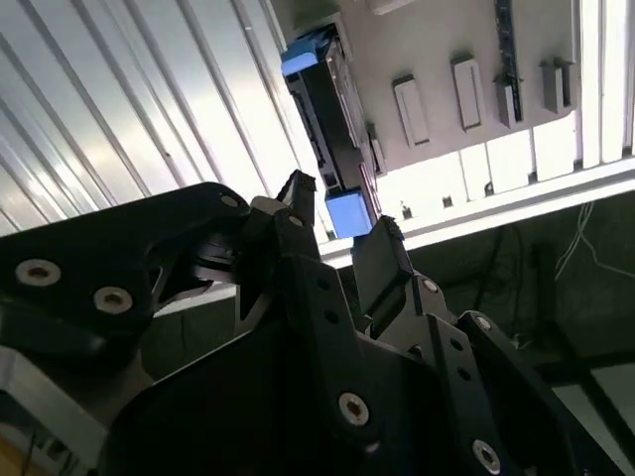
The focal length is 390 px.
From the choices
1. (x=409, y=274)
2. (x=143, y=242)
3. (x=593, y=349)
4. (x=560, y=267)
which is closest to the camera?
(x=143, y=242)

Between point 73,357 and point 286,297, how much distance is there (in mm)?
42

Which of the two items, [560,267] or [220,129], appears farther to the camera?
[560,267]

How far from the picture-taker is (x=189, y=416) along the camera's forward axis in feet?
0.198

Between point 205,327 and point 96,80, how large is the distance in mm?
1418

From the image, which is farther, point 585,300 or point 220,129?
point 585,300

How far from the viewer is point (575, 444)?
0.085m

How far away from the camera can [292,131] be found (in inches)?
13.97

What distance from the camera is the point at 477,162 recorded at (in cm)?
36.1

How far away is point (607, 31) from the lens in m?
0.299

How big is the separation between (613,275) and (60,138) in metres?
1.681

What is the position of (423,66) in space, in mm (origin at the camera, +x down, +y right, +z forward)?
(-133, 85, 310)

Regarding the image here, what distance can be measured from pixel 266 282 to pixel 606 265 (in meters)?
1.640

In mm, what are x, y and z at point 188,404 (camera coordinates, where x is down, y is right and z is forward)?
(27, -20, 62)

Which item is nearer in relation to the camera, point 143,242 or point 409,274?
point 143,242

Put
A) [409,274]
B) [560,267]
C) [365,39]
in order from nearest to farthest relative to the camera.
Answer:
[409,274], [365,39], [560,267]

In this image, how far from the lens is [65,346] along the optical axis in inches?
2.42

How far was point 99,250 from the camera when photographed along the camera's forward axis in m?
0.075

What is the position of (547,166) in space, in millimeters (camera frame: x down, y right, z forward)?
(-63, 212, 358)

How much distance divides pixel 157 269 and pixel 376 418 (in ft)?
0.188

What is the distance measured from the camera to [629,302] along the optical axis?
1.456 metres

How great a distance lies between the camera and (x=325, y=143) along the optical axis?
0.652 ft

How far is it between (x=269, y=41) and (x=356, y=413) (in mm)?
314
